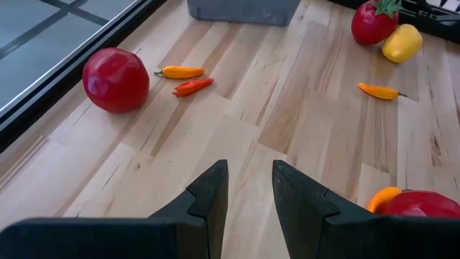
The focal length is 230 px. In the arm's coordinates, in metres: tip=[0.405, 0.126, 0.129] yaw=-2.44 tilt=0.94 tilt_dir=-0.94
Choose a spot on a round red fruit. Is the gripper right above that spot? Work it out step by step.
Round red fruit: at (116, 79)
Where the gripper would land: (229, 230)
Gap right in the image ≈ -0.123 m
Gap up in the image ≈ 0.132 m
Image right, in the arm's axes = (cos(yaw), sin(yaw)) = (cos(-2.44), sin(-2.44)) = (-0.764, -0.645)
Image up, in the arm's axes = (-sin(yaw), cos(yaw)) = (0.645, -0.764)
Move = gap right · image right + gap up · image up = -0.123 · (-0.764, -0.645) + 0.132 · (0.645, -0.764) = (0.179, -0.022) m
Target = tip + move = (0.405, 0.126) + (0.179, -0.022) = (0.584, 0.104) m
Length of the move = √(0.179² + (-0.022)²) = 0.180 m
Lined up (within 0.02 m)? 0.180 ≥ 0.02, so no
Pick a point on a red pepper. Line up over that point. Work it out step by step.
Red pepper: at (192, 87)
Where the gripper would land: (229, 230)
Gap right in the image ≈ -0.050 m
Gap up in the image ≈ 0.168 m
Image right, in the arm's axes = (cos(yaw), sin(yaw)) = (cos(-2.44), sin(-2.44)) = (-0.764, -0.645)
Image up, in the arm's axes = (-sin(yaw), cos(yaw)) = (0.645, -0.764)
Move = gap right · image right + gap up · image up = -0.050 · (-0.764, -0.645) + 0.168 · (0.645, -0.764) = (0.147, -0.096) m
Target = tip + move = (0.405, 0.126) + (0.147, -0.096) = (0.552, 0.030) m
Length of the move = √(0.147² + (-0.096)²) = 0.176 m
Lined up before moving (within 0.02 m)? 0.176 ≥ 0.02, so no
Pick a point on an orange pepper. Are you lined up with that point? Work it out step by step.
Orange pepper: at (180, 71)
Where the gripper would land: (229, 230)
Gap right in the image ≈ -0.069 m
Gap up in the image ≈ 0.192 m
Image right, in the arm's axes = (cos(yaw), sin(yaw)) = (cos(-2.44), sin(-2.44)) = (-0.764, -0.645)
Image up, in the arm's axes = (-sin(yaw), cos(yaw)) = (0.645, -0.764)
Move = gap right · image right + gap up · image up = -0.069 · (-0.764, -0.645) + 0.192 · (0.645, -0.764) = (0.177, -0.102) m
Target = tip + move = (0.405, 0.126) + (0.177, -0.102) = (0.582, 0.024) m
Length of the move = √(0.177² + (-0.102)²) = 0.204 m
Lined up (within 0.02 m)? 0.204 ≥ 0.02, so no
